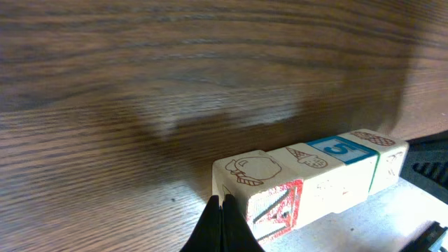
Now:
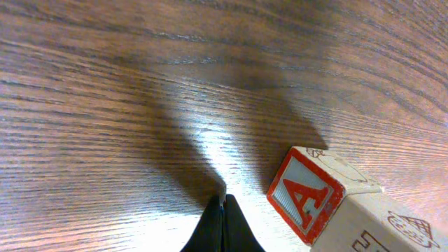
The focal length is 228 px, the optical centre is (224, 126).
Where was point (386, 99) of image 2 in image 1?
[260, 64]
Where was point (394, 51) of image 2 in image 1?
[231, 11]
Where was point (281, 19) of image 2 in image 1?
[20, 23]
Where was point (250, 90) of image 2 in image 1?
[34, 109]
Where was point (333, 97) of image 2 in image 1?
[172, 83]
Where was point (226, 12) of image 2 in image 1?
out of view
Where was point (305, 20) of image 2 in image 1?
[60, 15]
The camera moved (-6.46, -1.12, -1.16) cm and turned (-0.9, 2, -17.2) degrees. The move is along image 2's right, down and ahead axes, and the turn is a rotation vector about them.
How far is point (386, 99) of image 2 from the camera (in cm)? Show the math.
Same point in image 1: (260, 64)
Lens distortion: small
Corrected for the turn = (260, 64) rotated by (0.9, -2, 17.2) degrees = (269, 73)
Shift in x = 269 − 386 = -117 px
Pixels from centre = 269 − 224 = 45 px
Depth = (focal length × move right − pixels from centre × move ahead) / shift = (228 × (-6.46) − 45 × (-1.16)) / (-117) = (-1472.88 − (-52.2)) / (-117) = -1420.68 / (-117) = 12.1 cm
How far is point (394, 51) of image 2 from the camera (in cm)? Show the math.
Same point in image 1: (231, 11)
Lens distortion: small
Corrected for the turn = (231, 11) rotated by (0.9, -2, 17.2) degrees = (258, 13)
Shift in x = 258 − 394 = -136 px
Pixels from centre = 258 − 224 = 34 px
Depth = (focal length × move right − pixels from centre × move ahead) / shift = (228 × (-6.46) − 34 × (-1.16)) / (-136) = (-1472.88 − (-39.44)) / (-136) = -1433.44 / (-136) = 10.5 cm
